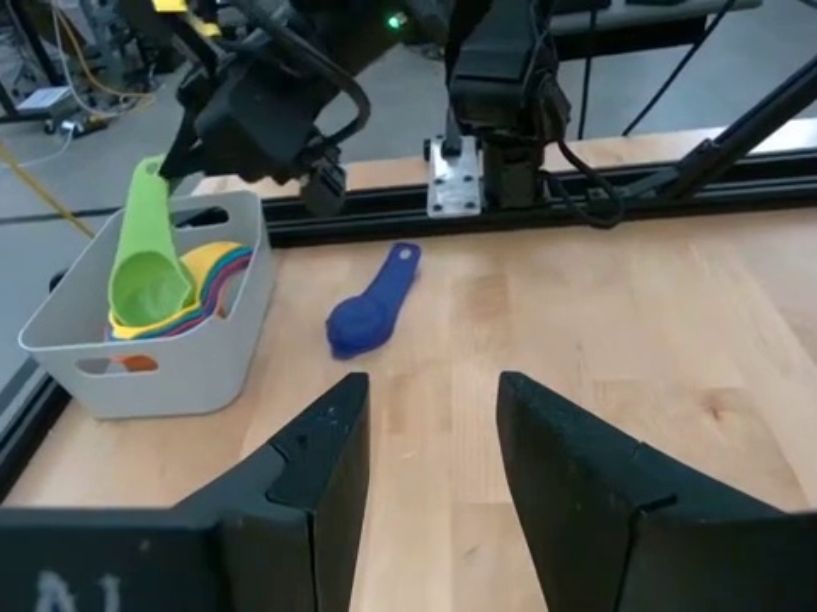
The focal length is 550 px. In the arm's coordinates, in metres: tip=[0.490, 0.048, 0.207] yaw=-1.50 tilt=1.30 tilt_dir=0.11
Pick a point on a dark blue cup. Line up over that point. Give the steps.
Dark blue cup: at (368, 310)
Where the gripper would land: below the picture
Gap right in the picture: about -0.047 m
Gap up in the picture: about 0.272 m
Picture right, in the arm's axes = (cos(yaw), sin(yaw)) = (cos(-1.50), sin(-1.50)) = (0.071, -0.997)
Picture up, in the arm's axes = (-sin(yaw), cos(yaw)) = (0.997, 0.071)
Move = gap right * picture right + gap up * picture up = -0.047 * (0.071, -0.997) + 0.272 * (0.997, 0.071) = (0.268, 0.066) m
Goal = tip + move = (0.490, 0.048) + (0.268, 0.066) = (0.758, 0.114) m
Length of the move = sqrt(0.268^2 + 0.066^2) = 0.276 m
Lined up to begin with (within 0.02 m)? 0.276 >= 0.02, so no
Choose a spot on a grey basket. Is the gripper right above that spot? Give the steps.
Grey basket: at (157, 347)
Where the gripper would land: below the picture
Gap right in the picture: about -0.173 m
Gap up in the picture: about 0.193 m
Picture right, in the arm's axes = (cos(yaw), sin(yaw)) = (cos(-1.50), sin(-1.50)) = (0.071, -0.997)
Picture up, in the arm's axes = (-sin(yaw), cos(yaw)) = (0.997, 0.071)
Move = gap right * picture right + gap up * picture up = -0.173 * (0.071, -0.997) + 0.193 * (0.997, 0.071) = (0.180, 0.186) m
Goal = tip + move = (0.490, 0.048) + (0.180, 0.186) = (0.670, 0.234) m
Length of the move = sqrt(0.180^2 + 0.186^2) = 0.259 m
Lined up (within 0.02 m)? 0.259 >= 0.02, so no
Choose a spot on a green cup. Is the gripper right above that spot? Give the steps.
Green cup: at (143, 271)
Where the gripper would land: below the picture
Gap right in the picture: about -0.198 m
Gap up in the picture: about 0.260 m
Picture right, in the arm's axes = (cos(yaw), sin(yaw)) = (cos(-1.50), sin(-1.50)) = (0.071, -0.997)
Picture up, in the arm's axes = (-sin(yaw), cos(yaw)) = (0.997, 0.071)
Move = gap right * picture right + gap up * picture up = -0.198 * (0.071, -0.997) + 0.260 * (0.997, 0.071) = (0.245, 0.216) m
Goal = tip + move = (0.490, 0.048) + (0.245, 0.216) = (0.735, 0.264) m
Length of the move = sqrt(0.245^2 + 0.216^2) = 0.327 m
Lined up (within 0.02 m)? 0.327 >= 0.02, so no
